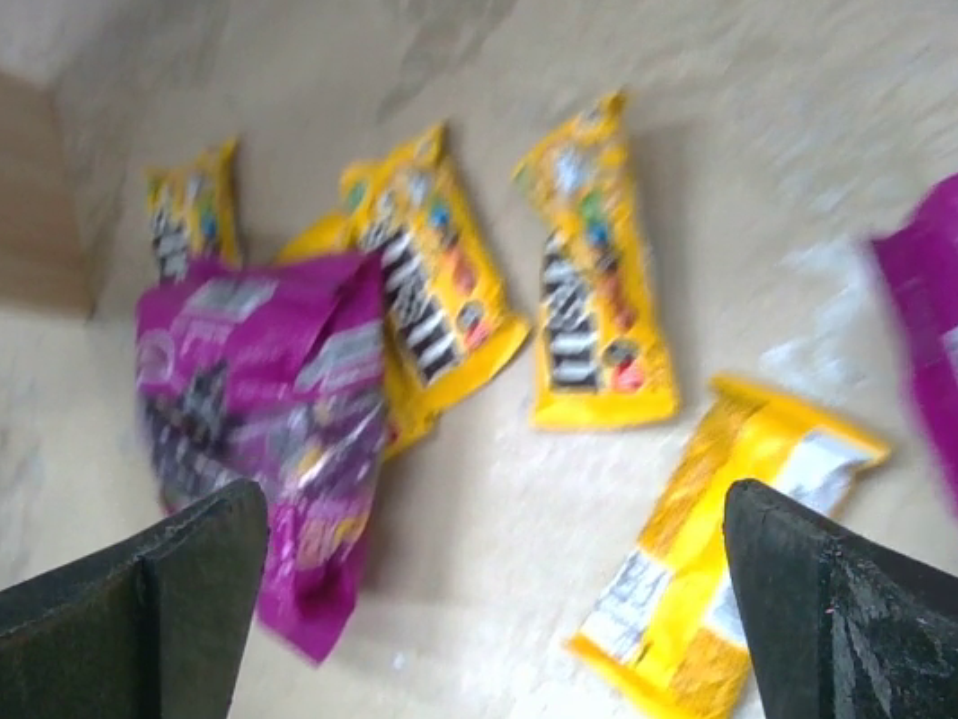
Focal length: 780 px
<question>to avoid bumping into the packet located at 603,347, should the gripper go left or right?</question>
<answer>left</answer>
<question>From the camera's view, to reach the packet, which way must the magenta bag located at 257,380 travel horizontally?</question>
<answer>right</answer>
